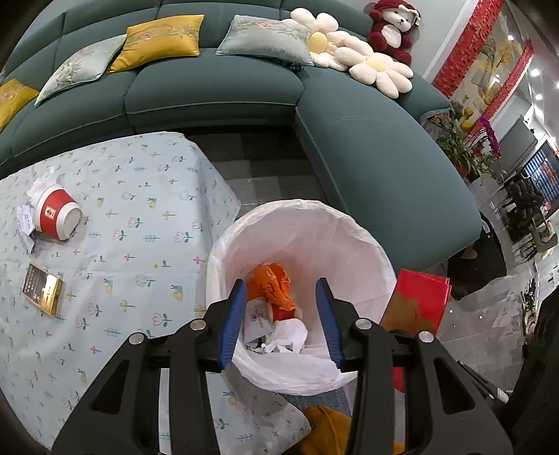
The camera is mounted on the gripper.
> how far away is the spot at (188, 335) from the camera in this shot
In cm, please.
Depth: 7.0 cm.
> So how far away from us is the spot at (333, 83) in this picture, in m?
The depth is 0.793 m.
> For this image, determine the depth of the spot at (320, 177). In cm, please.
Estimated at 74.5 cm.
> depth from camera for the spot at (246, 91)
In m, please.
About 0.674 m from the camera.
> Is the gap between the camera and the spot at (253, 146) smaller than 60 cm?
no
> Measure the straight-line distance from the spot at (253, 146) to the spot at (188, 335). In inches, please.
Best guess: 41.7 in.
